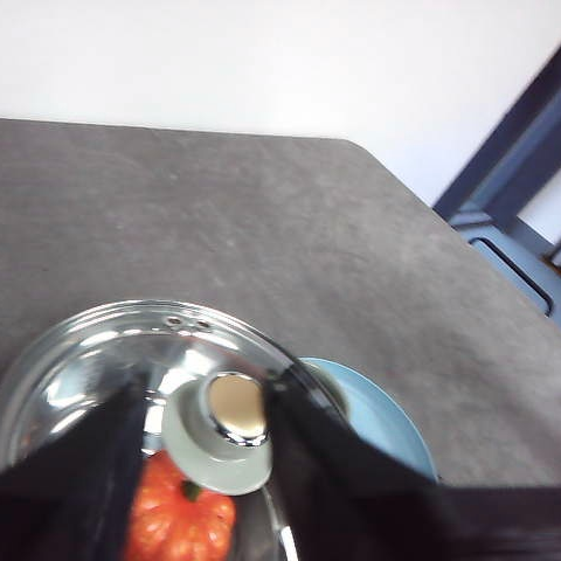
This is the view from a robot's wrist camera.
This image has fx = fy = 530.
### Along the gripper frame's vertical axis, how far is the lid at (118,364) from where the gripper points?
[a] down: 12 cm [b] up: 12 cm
a

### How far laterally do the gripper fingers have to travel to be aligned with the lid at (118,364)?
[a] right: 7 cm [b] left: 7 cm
b

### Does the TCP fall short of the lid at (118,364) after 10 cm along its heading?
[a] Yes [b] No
a

